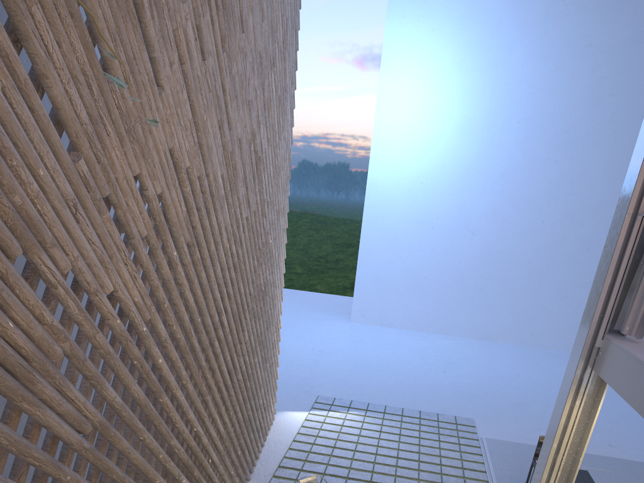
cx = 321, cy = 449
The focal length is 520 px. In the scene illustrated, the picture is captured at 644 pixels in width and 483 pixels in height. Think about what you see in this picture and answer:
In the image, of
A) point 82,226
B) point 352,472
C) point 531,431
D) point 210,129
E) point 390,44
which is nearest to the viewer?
point 82,226

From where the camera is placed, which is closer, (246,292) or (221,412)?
(221,412)

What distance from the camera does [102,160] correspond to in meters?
1.09

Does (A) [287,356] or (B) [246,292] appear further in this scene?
(A) [287,356]

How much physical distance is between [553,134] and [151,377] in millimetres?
7878

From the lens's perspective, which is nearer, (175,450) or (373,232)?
(175,450)

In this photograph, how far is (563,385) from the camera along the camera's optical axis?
2.51 m

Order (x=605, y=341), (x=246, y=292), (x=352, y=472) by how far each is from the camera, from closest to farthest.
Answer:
(x=605, y=341) < (x=246, y=292) < (x=352, y=472)

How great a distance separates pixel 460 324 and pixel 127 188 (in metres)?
7.79

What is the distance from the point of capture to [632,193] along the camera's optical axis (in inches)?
80.9

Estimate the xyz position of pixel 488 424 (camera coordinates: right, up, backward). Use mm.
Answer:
(1629, 247, -5047)

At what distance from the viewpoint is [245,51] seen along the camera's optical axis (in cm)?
215

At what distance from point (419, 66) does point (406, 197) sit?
160 cm

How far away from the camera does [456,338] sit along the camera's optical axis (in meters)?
8.37

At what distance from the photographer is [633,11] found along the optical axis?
6454 mm

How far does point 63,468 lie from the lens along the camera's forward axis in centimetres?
107

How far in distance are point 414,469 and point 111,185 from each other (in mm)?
3193

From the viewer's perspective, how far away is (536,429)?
5032 millimetres

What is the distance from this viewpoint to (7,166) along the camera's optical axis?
801 mm

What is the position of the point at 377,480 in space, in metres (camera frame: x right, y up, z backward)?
(0.41, -0.22, -3.79)

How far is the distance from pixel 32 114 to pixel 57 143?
0.06 metres

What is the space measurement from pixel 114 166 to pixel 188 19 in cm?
69

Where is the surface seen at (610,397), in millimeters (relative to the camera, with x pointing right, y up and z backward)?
(3472, 622, -6217)
